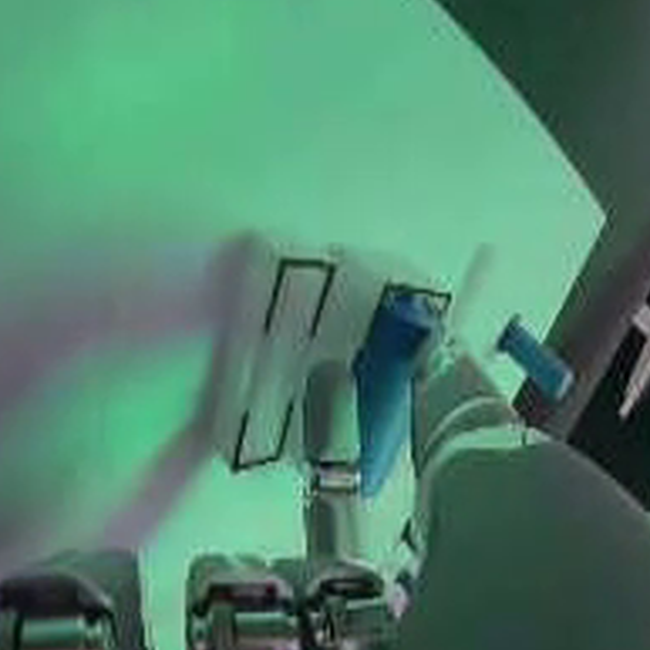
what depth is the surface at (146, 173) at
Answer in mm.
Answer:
approx. 93 millimetres
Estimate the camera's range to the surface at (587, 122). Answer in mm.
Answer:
approx. 207 millimetres
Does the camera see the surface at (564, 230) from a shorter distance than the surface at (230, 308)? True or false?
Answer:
false
